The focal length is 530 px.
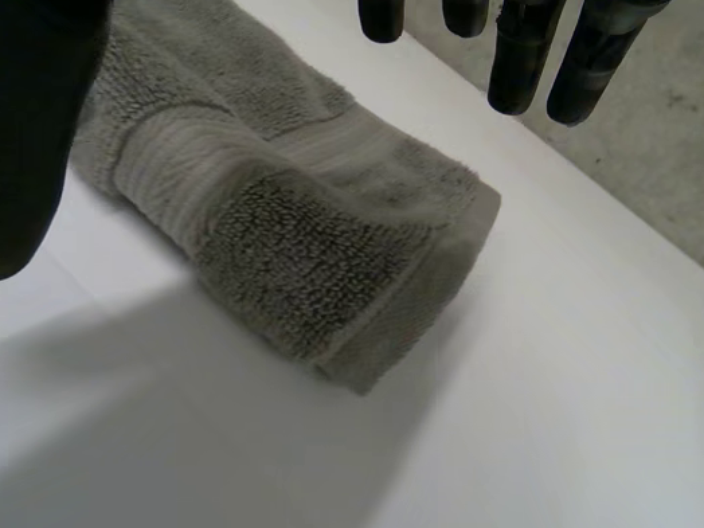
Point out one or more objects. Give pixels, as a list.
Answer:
- towel (285, 219)

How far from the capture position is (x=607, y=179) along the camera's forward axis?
57.1 cm

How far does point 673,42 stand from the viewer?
1.661ft

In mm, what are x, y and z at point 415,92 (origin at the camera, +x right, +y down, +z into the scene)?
(59, -159, 493)

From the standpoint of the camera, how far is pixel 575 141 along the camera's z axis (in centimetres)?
57.6

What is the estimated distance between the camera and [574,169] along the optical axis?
0.571m

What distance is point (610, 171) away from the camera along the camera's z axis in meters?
0.568

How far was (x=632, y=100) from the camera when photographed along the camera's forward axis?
53.8cm

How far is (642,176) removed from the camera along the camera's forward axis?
55.5 centimetres

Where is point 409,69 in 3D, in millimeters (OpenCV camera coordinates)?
(57, -195, 531)

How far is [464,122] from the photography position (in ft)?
1.646

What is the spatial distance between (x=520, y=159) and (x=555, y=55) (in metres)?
0.141
